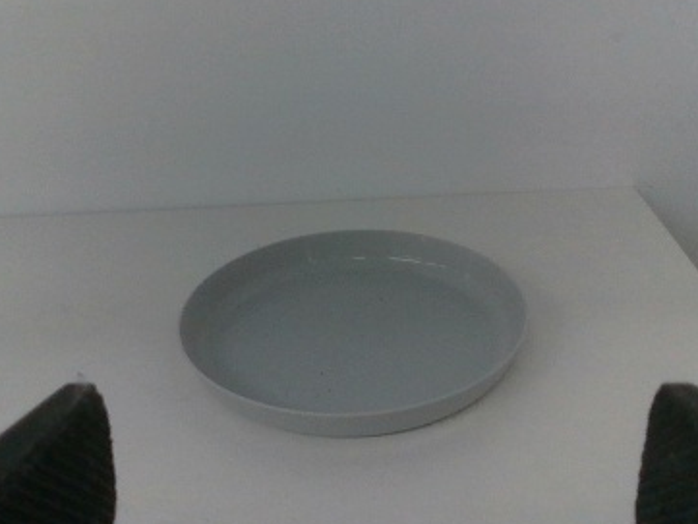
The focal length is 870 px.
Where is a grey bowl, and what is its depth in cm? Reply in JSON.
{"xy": [354, 325], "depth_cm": 49.2}
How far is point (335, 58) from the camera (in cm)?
61.4
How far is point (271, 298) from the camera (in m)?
0.52
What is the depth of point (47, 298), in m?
0.54
